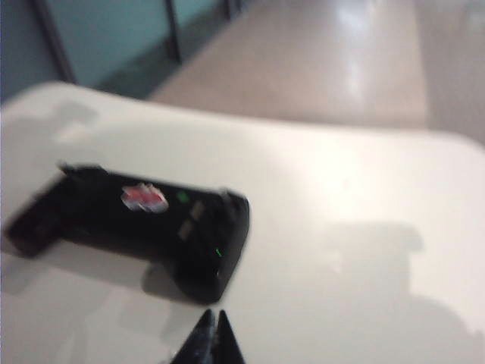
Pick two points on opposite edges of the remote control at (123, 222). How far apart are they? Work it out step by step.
True size ~ 21.1 cm
Edge pixels: (34, 198), (240, 254)
Size in the image = sqrt((240 - 34)**2 + (254 - 198)**2) = 213 px
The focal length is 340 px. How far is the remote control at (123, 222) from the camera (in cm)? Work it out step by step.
Distance from the camera = focal length * true size / size in the image = 340 * 21.1 / 213 = 33.7 cm
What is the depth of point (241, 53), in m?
2.515
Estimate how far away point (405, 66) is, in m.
2.197
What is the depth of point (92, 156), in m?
0.457
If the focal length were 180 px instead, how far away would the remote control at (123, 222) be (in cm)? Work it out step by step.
Distance from the camera = focal length * true size / size in the image = 180 * 21.1 / 213 = 17.8 cm
